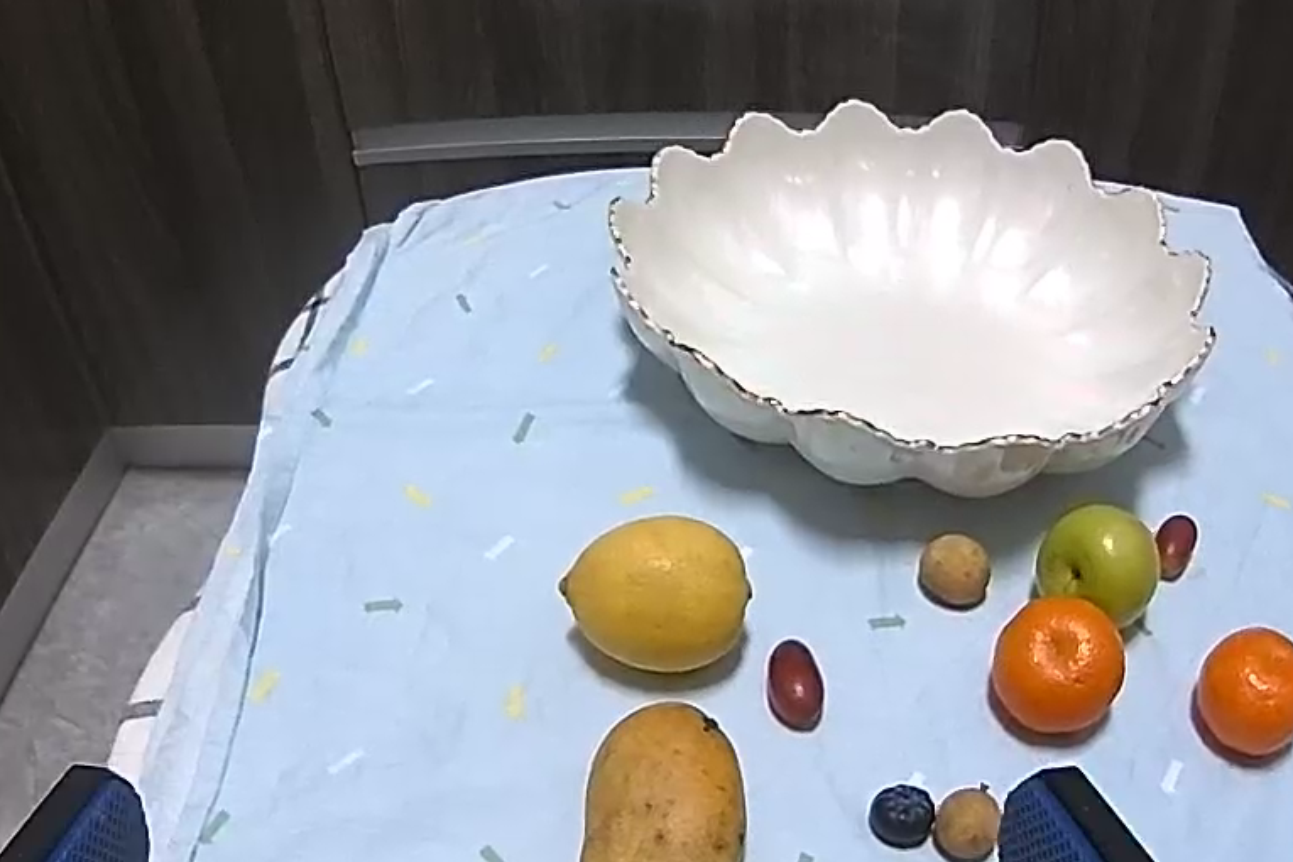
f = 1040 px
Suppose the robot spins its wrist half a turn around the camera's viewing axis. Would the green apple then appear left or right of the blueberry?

left

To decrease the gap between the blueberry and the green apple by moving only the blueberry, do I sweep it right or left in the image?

right

